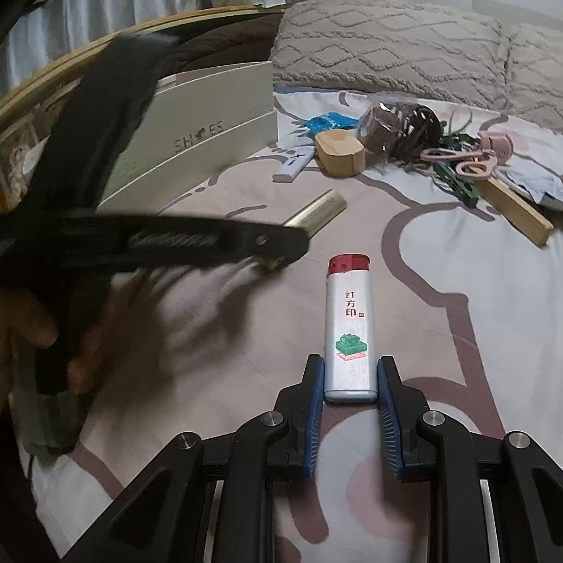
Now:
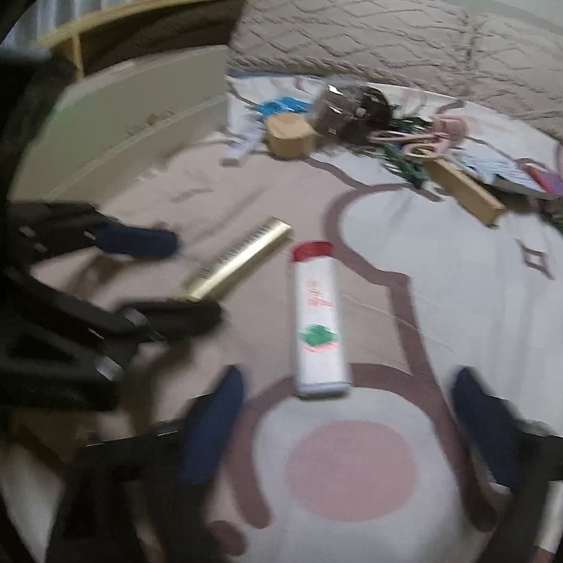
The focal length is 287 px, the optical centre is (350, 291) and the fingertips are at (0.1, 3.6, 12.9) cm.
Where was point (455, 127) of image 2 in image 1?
[502, 144]
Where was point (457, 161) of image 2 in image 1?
[506, 179]
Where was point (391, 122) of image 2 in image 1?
[439, 139]
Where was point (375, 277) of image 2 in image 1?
[435, 298]
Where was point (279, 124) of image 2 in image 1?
[329, 140]
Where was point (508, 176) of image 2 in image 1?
[556, 195]
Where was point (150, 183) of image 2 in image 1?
[201, 197]
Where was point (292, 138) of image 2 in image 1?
[344, 155]
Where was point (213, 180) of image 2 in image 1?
[265, 196]
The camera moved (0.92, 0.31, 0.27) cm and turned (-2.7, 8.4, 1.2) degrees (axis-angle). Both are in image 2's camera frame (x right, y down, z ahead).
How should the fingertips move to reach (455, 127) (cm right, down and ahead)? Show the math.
In image 1: (502, 144)
Lens distortion: too large to triangulate
Depth: about 24.8 cm
Right of the camera: about 10.9 cm
Down from the camera: about -17.1 cm
From the fingertips = (right, down, depth) - fingertips = (10.9, -17.1, 24.8) - (0.1, 3.6, 12.9) = (10.8, -20.7, 11.9) cm
Would closing now pinch that exact spot? no
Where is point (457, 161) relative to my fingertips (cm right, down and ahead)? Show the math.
In image 1: (506, 179)
Lens distortion: too large to triangulate
Depth: about 22.1 cm
Right of the camera: about 9.4 cm
Down from the camera: about -11.5 cm
From the fingertips = (right, down, depth) - fingertips = (9.4, -11.5, 22.1) - (0.1, 3.6, 12.9) = (9.3, -15.1, 9.2) cm
Would closing now pinch that exact spot? no
